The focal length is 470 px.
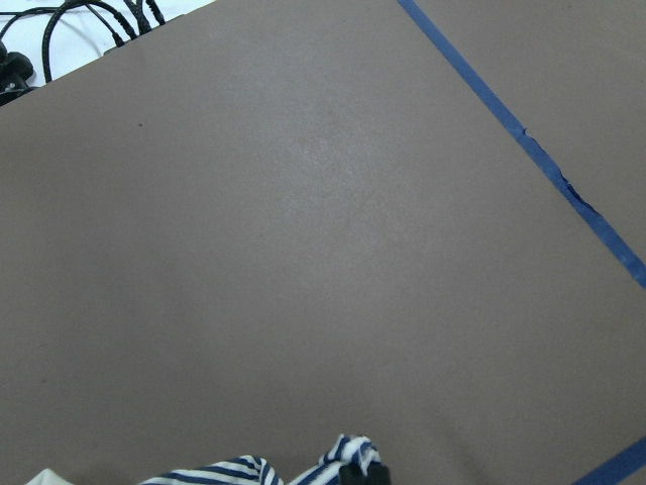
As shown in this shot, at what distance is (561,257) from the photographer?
0.27 m

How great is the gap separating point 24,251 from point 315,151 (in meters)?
0.20

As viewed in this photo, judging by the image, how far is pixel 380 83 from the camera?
1.063ft

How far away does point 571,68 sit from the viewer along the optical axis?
0.31 meters

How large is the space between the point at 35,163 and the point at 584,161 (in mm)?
367

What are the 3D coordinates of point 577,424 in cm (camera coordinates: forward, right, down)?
(23.4, 12.8, 9.2)

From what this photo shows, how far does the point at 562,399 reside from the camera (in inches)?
9.42

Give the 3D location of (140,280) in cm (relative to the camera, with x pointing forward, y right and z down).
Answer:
(28.8, -11.3, 2.4)

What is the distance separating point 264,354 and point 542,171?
0.656 ft

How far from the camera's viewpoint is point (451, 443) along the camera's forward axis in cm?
23.7

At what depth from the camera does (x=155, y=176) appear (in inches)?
12.43

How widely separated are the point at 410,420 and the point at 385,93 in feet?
0.69

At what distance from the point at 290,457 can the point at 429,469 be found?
7.1 centimetres

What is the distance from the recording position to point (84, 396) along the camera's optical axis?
0.870 feet

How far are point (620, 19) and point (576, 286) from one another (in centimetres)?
20.0

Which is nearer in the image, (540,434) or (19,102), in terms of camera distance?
(540,434)

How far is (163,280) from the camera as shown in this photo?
287 millimetres

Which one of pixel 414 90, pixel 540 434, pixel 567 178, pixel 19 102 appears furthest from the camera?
pixel 19 102

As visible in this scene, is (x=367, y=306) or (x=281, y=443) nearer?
(x=281, y=443)

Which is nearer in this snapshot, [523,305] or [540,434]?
[540,434]

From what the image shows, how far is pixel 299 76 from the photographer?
334 millimetres

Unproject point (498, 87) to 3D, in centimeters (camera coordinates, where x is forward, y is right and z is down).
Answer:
(31.2, 11.6, -10.3)

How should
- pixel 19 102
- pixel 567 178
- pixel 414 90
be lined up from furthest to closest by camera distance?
pixel 19 102 > pixel 414 90 > pixel 567 178
